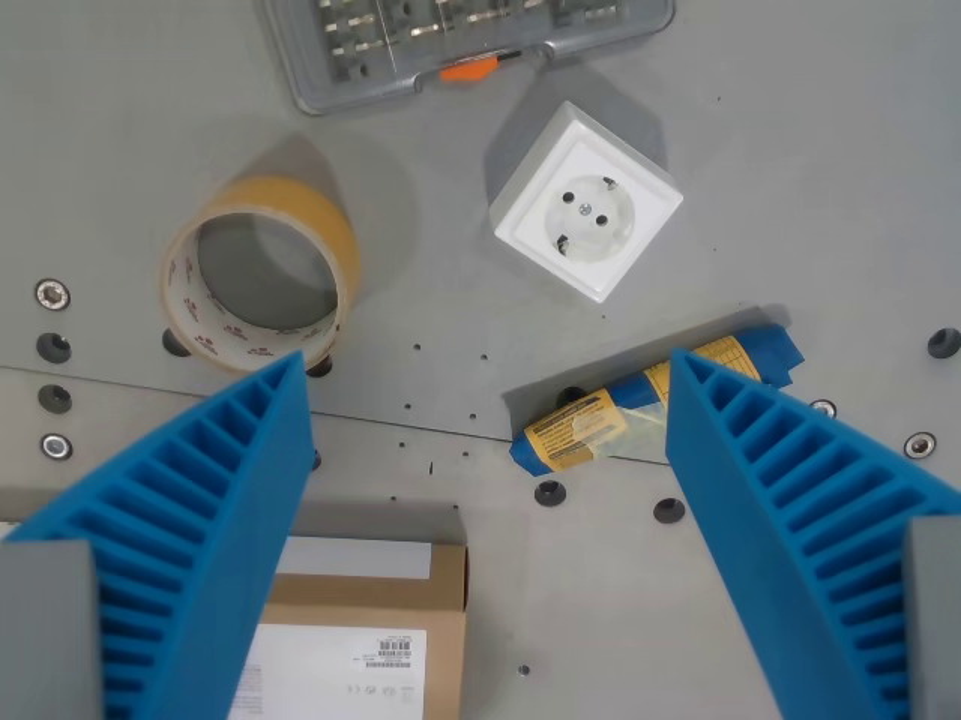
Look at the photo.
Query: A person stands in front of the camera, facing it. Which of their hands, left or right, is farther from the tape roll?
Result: Left.
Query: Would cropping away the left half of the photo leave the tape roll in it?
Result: No.
